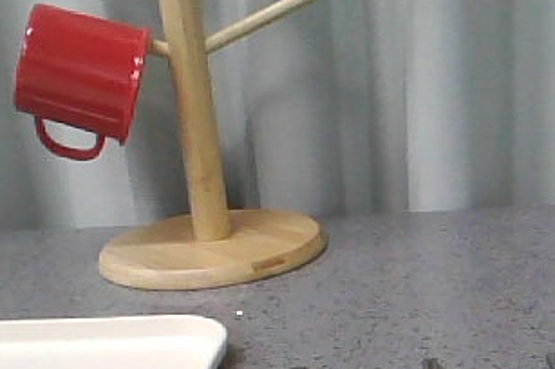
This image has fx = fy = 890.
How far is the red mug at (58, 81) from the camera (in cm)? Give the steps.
Physical size: about 6.7 cm
Endpoints: (17, 72), (135, 99)
Apparent size = sqrt((135 - 17)^2 + (99 - 72)^2) = 121 px
Depth = focal length * physical size / apparent size = 890 * 6.7 / 121 = 49.3 cm
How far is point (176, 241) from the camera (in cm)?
59.3
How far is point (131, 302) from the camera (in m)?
0.521
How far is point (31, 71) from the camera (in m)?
0.509
